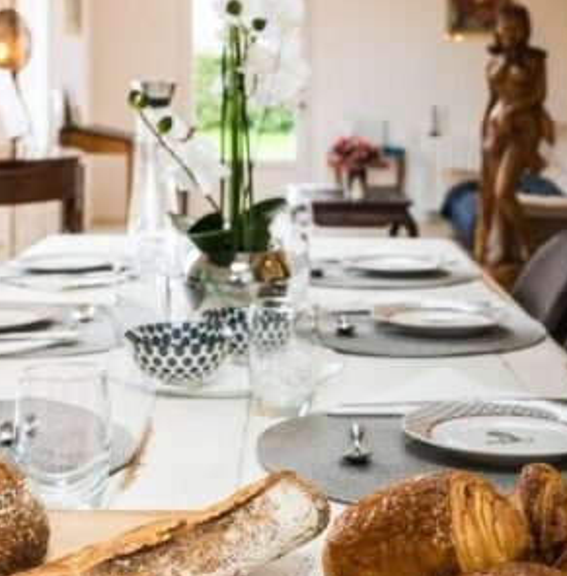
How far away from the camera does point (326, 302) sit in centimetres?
268

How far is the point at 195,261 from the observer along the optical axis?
7.29ft

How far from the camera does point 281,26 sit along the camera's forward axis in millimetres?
2041

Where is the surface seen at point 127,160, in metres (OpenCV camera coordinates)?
(-1.06, -0.86, 10.00)

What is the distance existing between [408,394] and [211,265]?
0.44 m

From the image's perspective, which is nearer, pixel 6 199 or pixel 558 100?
pixel 6 199

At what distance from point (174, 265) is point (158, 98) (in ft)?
1.12

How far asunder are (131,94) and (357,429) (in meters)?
0.90

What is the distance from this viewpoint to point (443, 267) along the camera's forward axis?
3143 mm

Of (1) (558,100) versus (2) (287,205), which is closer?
(2) (287,205)

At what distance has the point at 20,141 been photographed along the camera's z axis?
24.1ft

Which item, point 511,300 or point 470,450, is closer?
point 470,450

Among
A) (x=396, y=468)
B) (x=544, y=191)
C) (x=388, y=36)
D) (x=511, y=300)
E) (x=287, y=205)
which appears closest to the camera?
(x=396, y=468)

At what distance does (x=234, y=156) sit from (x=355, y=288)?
2.78ft

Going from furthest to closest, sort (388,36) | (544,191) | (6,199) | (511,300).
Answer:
(388,36), (544,191), (6,199), (511,300)

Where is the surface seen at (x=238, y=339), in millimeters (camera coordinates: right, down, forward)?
(-62, 71, 2032)

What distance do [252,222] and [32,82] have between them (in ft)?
23.5

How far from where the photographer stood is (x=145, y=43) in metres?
11.5

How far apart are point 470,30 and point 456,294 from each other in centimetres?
885

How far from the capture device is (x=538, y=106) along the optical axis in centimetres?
634

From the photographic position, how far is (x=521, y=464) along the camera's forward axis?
1.41 metres

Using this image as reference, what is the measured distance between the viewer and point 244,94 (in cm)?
209

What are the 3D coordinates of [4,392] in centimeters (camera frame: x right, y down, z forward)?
(-35, 13, 184)
